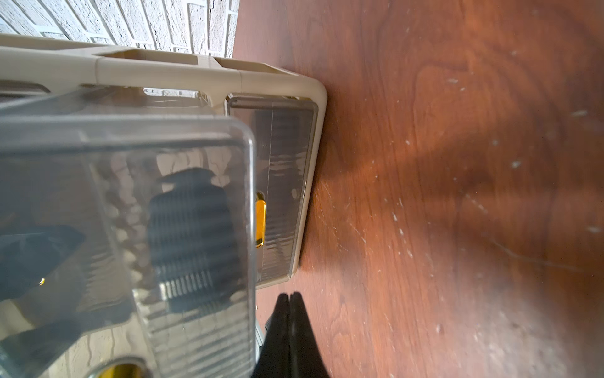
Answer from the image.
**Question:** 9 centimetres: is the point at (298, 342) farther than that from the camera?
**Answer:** No.

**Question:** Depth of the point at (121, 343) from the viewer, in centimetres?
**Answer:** 9.1 centimetres.

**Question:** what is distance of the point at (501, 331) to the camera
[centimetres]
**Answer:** 7.5 centimetres.

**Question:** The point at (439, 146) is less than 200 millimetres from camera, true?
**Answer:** Yes.

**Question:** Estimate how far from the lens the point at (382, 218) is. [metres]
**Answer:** 0.122 metres.

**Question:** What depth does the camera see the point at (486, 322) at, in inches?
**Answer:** 3.1 inches.

